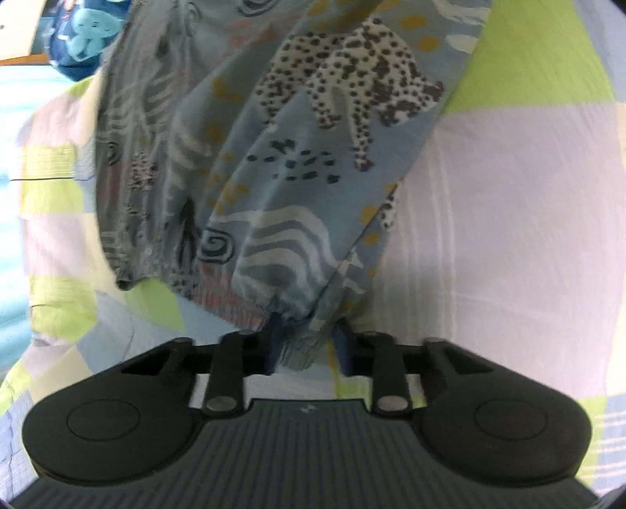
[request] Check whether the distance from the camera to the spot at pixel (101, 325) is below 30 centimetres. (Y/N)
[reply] N
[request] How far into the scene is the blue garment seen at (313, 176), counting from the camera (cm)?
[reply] The camera is 13.3 centimetres from the blue garment seen at (313, 176).
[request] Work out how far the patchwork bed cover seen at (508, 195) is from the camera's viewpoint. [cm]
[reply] Depth: 9.8 centimetres.
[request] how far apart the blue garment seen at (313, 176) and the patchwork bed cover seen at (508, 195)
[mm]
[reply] About 88 millimetres.
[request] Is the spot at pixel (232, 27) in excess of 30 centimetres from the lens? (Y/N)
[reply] N
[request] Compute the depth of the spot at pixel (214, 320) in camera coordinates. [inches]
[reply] It's about 9.2 inches away.
